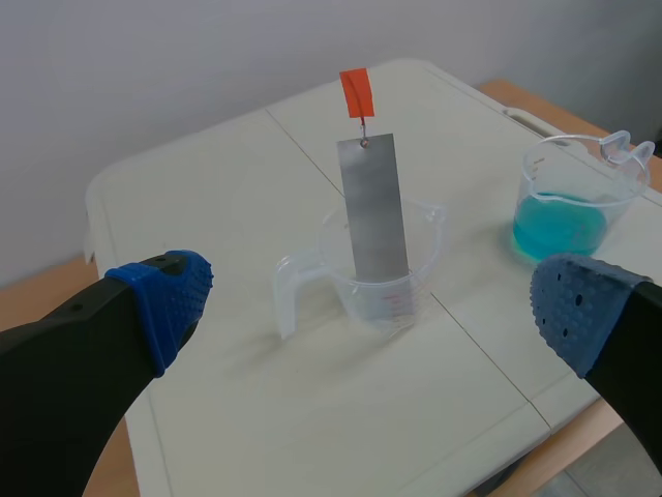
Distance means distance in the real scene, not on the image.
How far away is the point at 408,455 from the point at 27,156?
27.24 inches

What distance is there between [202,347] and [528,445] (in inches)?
10.51

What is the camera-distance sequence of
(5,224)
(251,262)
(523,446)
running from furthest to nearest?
1. (5,224)
2. (251,262)
3. (523,446)

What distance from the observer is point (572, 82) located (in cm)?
117.2

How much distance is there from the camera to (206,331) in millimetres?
368

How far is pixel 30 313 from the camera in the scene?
0.684m

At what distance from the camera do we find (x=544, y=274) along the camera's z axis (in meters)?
0.101

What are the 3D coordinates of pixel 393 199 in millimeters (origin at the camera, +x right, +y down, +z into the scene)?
(46, -45, 320)

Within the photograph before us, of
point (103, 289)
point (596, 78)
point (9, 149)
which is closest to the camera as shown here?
point (103, 289)

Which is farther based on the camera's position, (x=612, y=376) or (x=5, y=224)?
(x=5, y=224)

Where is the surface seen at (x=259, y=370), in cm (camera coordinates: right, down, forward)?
(-6.2, 9.5, 33.8)

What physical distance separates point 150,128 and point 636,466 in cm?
134.8

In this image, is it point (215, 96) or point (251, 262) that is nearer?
point (251, 262)

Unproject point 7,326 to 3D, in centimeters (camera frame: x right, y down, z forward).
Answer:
(-54.3, 11.7, 67.0)

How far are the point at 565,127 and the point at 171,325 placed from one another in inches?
38.64

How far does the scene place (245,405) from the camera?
0.318 meters

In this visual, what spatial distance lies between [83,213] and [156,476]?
1.944ft

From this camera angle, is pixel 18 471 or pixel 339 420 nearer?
pixel 18 471

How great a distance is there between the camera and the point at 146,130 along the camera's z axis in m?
0.688

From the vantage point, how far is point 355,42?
77.5 centimetres

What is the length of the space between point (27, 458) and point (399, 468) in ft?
0.854

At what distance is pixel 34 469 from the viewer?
64mm

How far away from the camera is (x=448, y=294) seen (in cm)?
36.6
